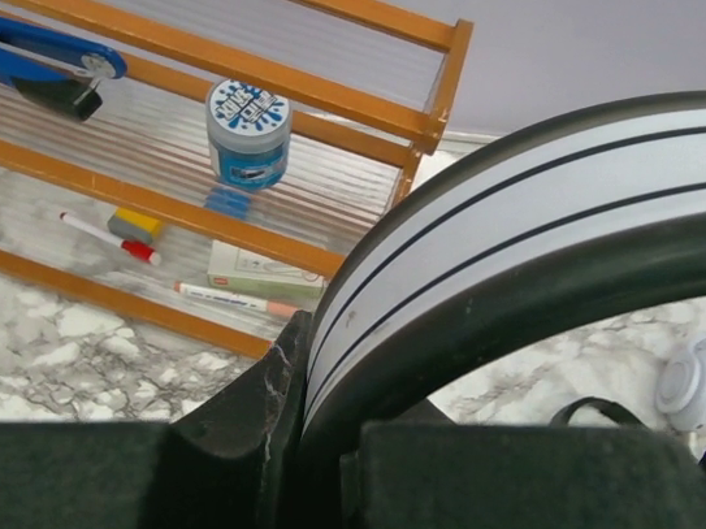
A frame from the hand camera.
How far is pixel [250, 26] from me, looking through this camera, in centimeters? Roughly 36.8 cm
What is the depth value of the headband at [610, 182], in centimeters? Roughly 6.9 cm
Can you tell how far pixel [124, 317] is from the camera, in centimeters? Roughly 55.7 cm
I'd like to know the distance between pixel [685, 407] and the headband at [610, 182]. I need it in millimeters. Roughly 591 mm
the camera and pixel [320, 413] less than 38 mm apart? No
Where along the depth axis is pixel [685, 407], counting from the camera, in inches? Roughly 21.9 in
